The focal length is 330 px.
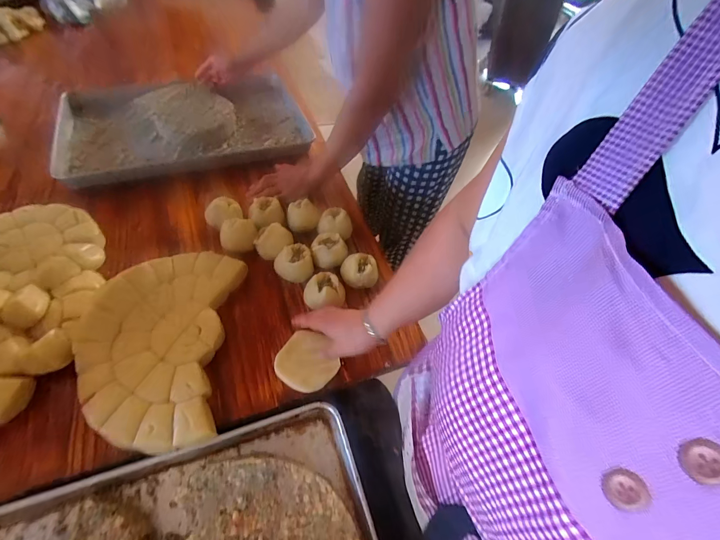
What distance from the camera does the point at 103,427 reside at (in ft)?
1.509

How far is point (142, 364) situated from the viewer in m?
0.506

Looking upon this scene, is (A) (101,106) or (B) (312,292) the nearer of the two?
(B) (312,292)

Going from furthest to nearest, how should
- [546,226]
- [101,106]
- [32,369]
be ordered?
[101,106] → [32,369] → [546,226]

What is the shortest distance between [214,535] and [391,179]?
83.9cm

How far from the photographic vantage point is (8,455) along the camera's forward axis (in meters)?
0.473

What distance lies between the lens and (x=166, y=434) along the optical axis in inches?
18.25

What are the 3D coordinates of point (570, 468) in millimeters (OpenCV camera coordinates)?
(101, 96, 159)

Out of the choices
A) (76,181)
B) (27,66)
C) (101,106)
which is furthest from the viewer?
(27,66)

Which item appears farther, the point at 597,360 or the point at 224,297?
the point at 224,297

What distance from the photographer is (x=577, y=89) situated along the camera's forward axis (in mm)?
183

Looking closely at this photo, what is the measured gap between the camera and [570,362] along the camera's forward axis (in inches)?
6.56

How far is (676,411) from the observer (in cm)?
13.9

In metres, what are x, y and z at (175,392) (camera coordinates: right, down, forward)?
(-0.274, 0.182, 0.489)

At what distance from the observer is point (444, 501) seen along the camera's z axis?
304 millimetres

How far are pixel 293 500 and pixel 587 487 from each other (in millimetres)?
418

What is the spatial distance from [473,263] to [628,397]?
0.426 ft

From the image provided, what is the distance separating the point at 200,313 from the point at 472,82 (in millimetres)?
782

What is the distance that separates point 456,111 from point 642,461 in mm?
790

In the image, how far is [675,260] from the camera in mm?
152

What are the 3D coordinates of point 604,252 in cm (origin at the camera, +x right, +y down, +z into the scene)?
(12.1, -0.9, 16.3)

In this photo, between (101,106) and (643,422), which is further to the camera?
(101,106)

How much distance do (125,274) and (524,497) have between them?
2.077 feet
